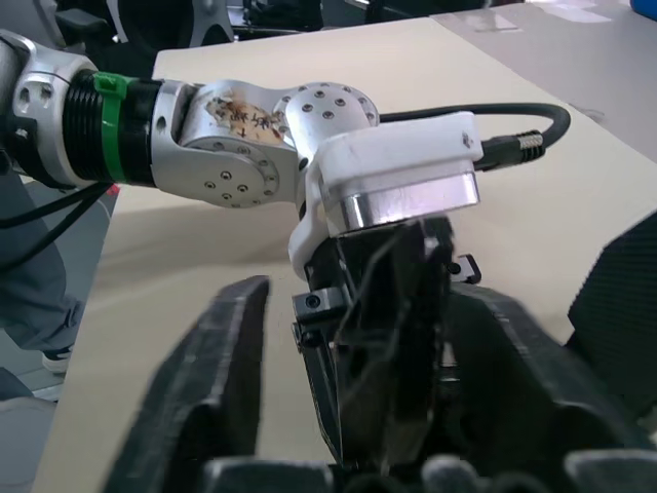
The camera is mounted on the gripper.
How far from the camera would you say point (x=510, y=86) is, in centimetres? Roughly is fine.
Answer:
around 39 centimetres
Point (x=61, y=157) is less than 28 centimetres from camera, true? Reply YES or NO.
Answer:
YES
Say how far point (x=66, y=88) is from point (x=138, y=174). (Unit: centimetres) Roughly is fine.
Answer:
around 5 centimetres
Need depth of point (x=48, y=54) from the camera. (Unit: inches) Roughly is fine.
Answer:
around 7 inches
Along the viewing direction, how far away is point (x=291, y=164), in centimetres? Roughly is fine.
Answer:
around 20 centimetres
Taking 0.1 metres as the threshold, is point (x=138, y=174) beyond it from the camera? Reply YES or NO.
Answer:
YES
